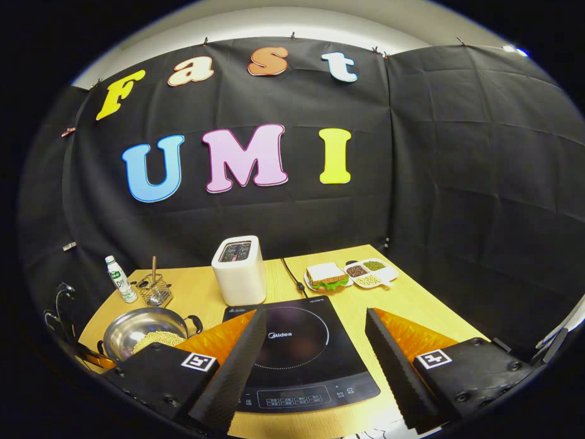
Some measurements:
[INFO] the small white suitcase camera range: Small white suitcase not visible
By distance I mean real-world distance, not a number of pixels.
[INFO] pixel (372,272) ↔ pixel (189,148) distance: 90.9 cm
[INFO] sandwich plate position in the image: (325,277)
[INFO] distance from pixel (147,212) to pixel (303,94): 96.2 cm
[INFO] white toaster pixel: (237,269)
